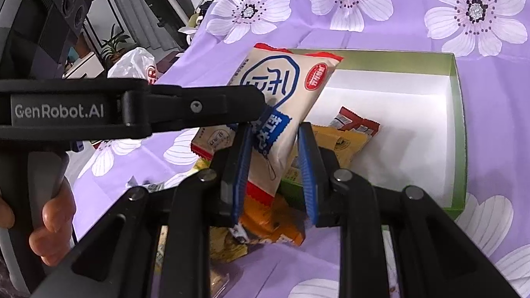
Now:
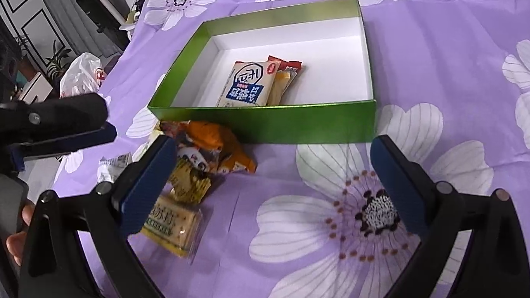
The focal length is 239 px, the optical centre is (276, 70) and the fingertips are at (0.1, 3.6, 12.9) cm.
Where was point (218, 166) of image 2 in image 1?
[260, 239]
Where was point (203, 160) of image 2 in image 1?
[244, 234]
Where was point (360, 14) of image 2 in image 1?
[454, 74]
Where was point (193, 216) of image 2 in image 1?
[218, 280]
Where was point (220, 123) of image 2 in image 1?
[274, 193]
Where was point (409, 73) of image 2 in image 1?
[491, 151]
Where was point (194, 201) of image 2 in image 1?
[224, 258]
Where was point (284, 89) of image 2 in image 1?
[355, 152]
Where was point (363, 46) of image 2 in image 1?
[448, 112]
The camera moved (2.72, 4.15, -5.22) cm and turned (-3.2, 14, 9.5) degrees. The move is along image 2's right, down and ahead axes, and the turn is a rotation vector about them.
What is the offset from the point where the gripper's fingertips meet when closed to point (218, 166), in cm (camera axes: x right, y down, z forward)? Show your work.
Same point in image 1: (260, 239)
Lens distortion: too large to triangulate
Estimated depth: about 22.6 cm
Right of the camera: about -6.0 cm
Down from the camera: about 9.9 cm
From the fingertips = (right, down, depth) - fingertips = (-6.0, 9.9, 22.6) - (0.1, 3.6, 12.9) = (-6.1, 6.3, 9.7) cm
Between the fingers? no
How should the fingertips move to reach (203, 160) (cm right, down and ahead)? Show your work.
Same point in image 1: (244, 234)
Lens distortion: too large to triangulate
Estimated depth: about 20.3 cm
Right of the camera: about -6.8 cm
Down from the camera: about 8.4 cm
From the fingertips = (right, down, depth) - fingertips = (-6.8, 8.4, 20.3) - (0.1, 3.6, 12.9) = (-6.9, 4.8, 7.4) cm
Between the fingers? no
